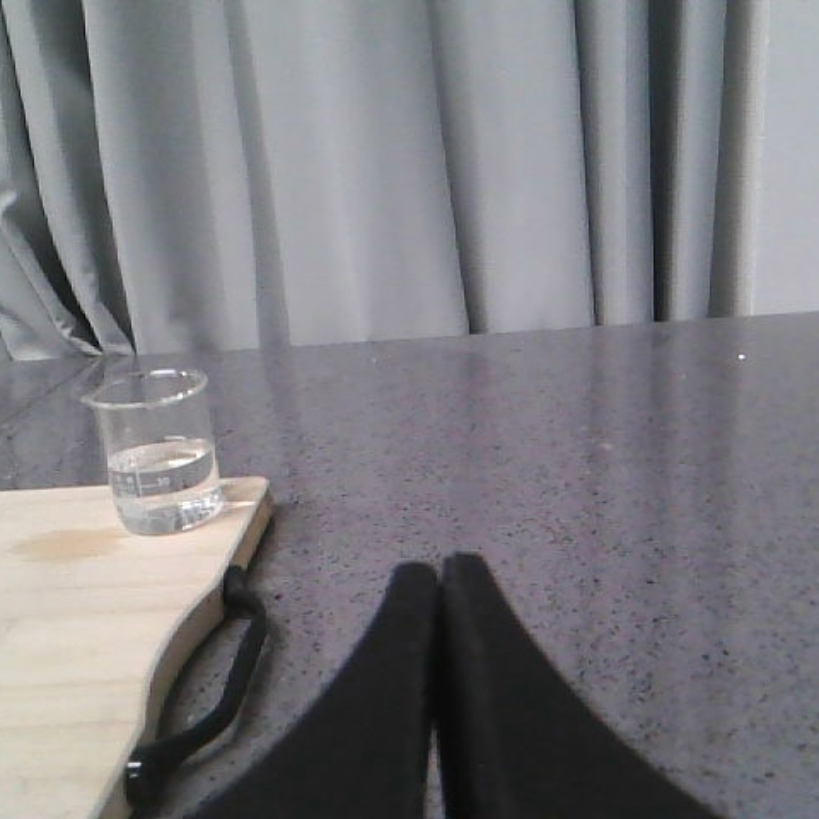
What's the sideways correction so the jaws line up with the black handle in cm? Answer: 8.0 cm left
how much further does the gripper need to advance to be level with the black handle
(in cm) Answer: approximately 8.7 cm
